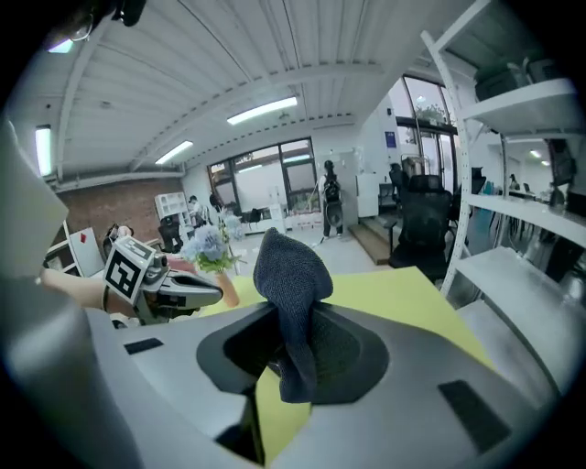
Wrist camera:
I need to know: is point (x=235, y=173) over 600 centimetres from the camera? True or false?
False.
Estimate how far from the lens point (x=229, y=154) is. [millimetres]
3822 millimetres.
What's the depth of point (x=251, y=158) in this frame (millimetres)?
3921 millimetres.
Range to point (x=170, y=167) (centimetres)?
344.8 centimetres.
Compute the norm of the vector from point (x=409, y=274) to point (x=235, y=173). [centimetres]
489.6 centimetres.
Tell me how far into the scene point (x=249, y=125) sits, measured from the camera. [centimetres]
281.2 centimetres.
